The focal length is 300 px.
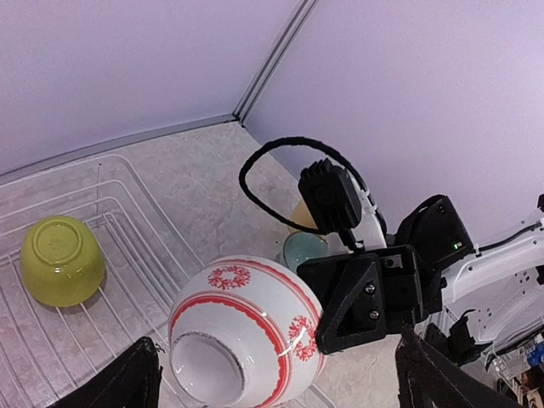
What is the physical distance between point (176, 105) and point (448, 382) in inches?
26.14

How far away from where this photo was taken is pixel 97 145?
0.494 meters

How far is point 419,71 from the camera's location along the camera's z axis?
0.559 metres

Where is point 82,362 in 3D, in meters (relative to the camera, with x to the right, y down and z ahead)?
(-0.216, 0.179, 0.260)

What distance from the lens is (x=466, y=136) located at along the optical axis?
0.549 m

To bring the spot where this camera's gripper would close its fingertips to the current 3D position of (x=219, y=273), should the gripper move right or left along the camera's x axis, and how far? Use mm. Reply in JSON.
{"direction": "left", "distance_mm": 29}

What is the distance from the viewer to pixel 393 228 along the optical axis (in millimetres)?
713

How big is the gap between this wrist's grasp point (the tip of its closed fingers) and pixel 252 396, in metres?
0.055

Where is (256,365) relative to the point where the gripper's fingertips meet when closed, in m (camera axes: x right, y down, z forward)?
(-0.009, 0.024, 0.031)

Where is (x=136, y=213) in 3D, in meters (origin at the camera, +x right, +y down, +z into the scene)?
(-0.212, 0.014, 0.436)

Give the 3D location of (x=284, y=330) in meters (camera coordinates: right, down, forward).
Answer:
(0.006, 0.062, 0.139)

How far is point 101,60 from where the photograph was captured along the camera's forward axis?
14.71 inches

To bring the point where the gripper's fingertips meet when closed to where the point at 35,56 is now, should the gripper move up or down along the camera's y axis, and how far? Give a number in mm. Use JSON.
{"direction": "up", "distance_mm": 245}

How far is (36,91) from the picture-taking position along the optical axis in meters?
0.314

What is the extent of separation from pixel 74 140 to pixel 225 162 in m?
0.316

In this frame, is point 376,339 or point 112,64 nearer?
point 376,339

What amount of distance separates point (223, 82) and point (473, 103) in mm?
575

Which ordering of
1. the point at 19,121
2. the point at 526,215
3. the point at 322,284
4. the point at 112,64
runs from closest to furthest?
the point at 322,284 < the point at 19,121 < the point at 112,64 < the point at 526,215

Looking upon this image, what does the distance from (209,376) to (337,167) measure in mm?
159

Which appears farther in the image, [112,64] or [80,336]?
[112,64]

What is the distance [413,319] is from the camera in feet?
0.663

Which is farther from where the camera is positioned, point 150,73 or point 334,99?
point 334,99

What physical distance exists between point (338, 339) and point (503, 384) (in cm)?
90.7

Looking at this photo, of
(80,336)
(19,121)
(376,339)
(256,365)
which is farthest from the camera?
(19,121)

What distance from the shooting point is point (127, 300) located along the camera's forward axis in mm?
342

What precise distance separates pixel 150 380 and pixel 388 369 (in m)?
0.529

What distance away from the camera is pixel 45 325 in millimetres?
260
